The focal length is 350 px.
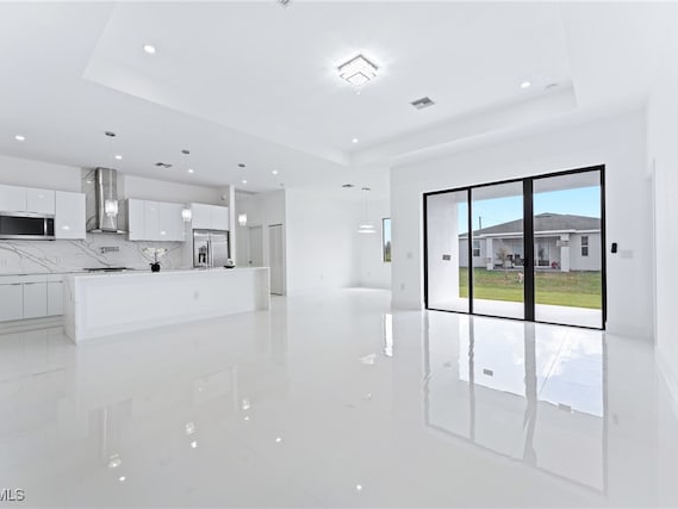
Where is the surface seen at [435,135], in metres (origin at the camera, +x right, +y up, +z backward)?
(1.56, 1.94, -5.78)

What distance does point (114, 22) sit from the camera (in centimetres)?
297

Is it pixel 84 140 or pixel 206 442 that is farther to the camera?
pixel 84 140

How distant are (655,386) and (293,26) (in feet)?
14.4

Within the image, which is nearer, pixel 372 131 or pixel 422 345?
pixel 422 345

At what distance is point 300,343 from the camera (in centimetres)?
438

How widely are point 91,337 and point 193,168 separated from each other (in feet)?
12.5

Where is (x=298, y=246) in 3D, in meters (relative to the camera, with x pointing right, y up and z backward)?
(-1.16, 0.23, -9.78)

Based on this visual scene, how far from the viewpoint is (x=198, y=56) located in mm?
3499

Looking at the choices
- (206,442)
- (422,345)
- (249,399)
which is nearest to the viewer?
(206,442)

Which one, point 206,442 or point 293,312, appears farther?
point 293,312

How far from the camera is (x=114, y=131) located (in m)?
4.85

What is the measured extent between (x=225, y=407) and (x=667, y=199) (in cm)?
418

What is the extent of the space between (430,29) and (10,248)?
7.32m

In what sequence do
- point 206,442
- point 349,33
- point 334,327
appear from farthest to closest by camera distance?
point 334,327 → point 349,33 → point 206,442

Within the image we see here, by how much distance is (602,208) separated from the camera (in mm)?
5116

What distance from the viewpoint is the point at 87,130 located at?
187 inches

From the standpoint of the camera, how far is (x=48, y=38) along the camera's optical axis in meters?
2.81

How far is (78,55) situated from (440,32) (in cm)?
333

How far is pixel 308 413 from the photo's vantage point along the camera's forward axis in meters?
2.47

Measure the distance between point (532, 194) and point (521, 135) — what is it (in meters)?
0.96

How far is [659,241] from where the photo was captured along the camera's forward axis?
3.74 m

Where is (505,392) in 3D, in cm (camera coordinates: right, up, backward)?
(134, -112, -290)
